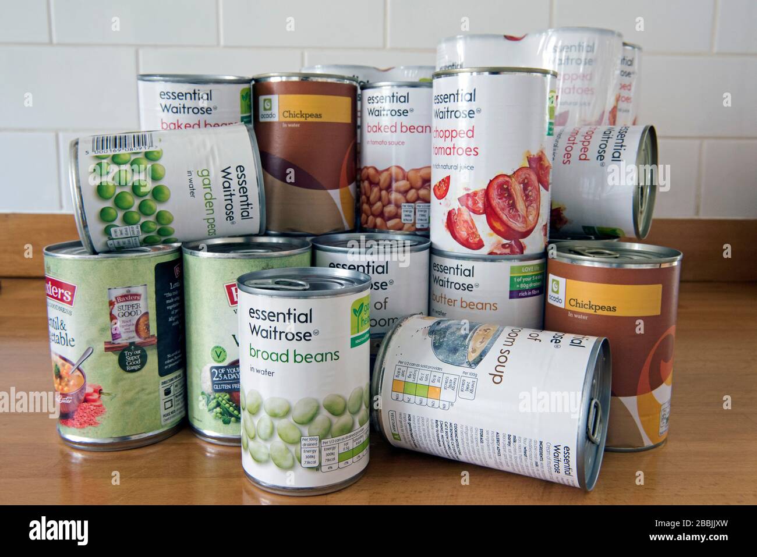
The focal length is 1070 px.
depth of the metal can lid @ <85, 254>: 59 cm
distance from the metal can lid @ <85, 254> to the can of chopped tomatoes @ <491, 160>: 23 cm
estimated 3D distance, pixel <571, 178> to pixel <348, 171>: 14 cm
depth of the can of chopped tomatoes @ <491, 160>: 61 cm
